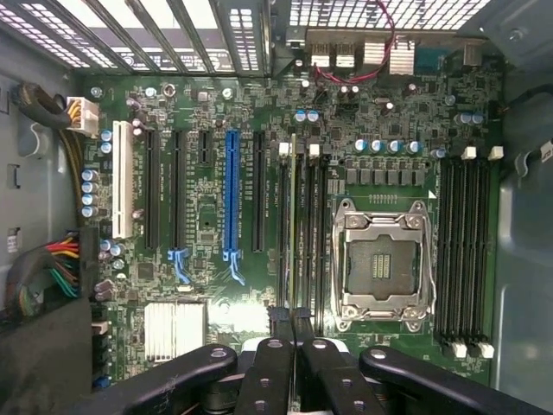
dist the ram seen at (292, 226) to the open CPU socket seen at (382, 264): 7.6 centimeters
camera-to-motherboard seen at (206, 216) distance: 26.2 centimeters
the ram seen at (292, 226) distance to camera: 25.6 centimeters
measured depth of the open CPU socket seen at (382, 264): 26.1 centimeters
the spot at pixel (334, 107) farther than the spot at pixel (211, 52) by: 3.9 centimeters
